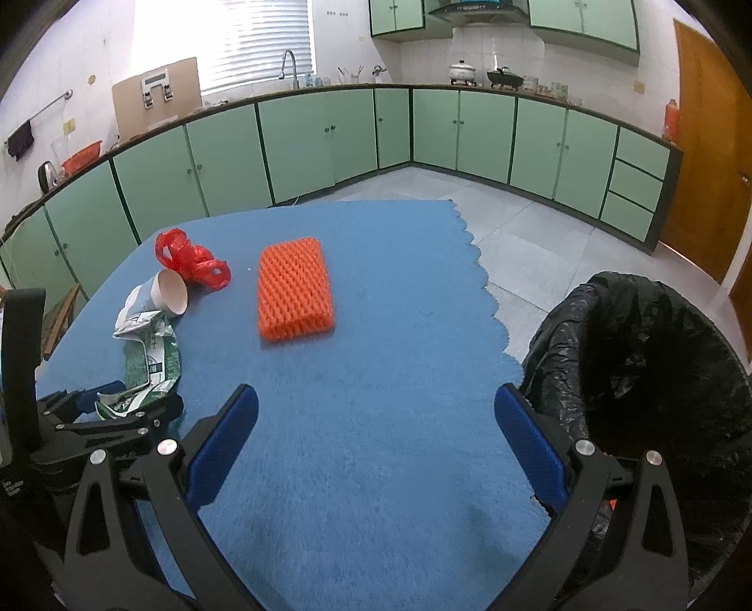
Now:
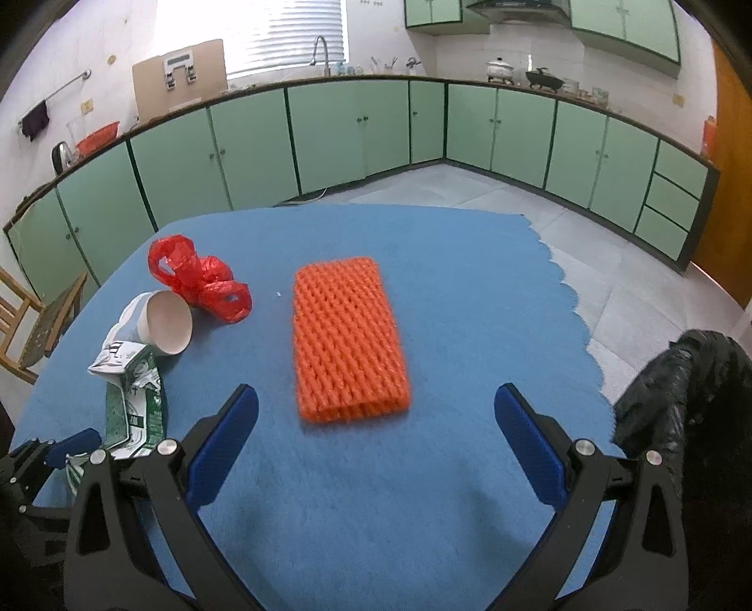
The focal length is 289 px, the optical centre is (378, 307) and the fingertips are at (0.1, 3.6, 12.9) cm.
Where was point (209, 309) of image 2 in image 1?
[200, 281]
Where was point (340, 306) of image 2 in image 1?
[289, 267]
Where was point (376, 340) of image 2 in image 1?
[311, 284]
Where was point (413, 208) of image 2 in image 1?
[361, 202]
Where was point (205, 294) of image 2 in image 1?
[197, 270]
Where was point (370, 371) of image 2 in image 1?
[304, 300]
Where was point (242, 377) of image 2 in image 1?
[224, 326]
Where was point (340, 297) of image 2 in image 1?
[289, 262]
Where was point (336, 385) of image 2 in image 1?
[282, 311]
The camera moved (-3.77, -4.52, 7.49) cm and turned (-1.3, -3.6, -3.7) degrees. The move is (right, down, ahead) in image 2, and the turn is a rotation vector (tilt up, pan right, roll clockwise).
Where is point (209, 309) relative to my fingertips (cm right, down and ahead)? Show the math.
Match in image 1: (200, 281)
Lens distortion: too large to triangulate
Depth ≈ 19.0 cm
Right of the camera ≈ -12.7 cm
Down from the camera ≈ 0.2 cm
From the fingertips = (right, down, depth) - fingertips = (-12.7, 0.2, 19.0) - (0.1, 3.6, 12.9) = (-12.8, -3.4, 6.1) cm
Would the fingertips close on that exact spot? no
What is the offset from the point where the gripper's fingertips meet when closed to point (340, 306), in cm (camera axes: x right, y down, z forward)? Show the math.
Match in image 1: (289, 267)
Lens distortion: small
Corrected for the turn = (289, 267) rotated by (1.3, 3.6, 3.7) degrees = (311, 256)
Shift in y = 256 - 306 = -50 px
Pixels from centre = 256 - 307 = -51 px
Depth = (focal length · move down - pixels from centre · move ahead) / shift = (289 · (-4.52) - (-51) · 7.49) / (-50) = (-1306.28 - (-381.99)) / (-50) = -924.29 / (-50) = 18.5 cm
Right of the camera = (x - centre x) · depth / focal length = (340 - 378) · 18.5 / 289 = -2.4 cm
Down from the camera = (y - centre y) · depth / focal length = (306 - 307) · 18.5 / 289 = -0.1 cm
From the fingertips = (right, down, depth) - fingertips = (-2.4, -0.1, 18.5) - (0.1, 3.6, 12.9) = (-2.5, -3.7, 5.6) cm
Would the fingertips close on that exact spot? no
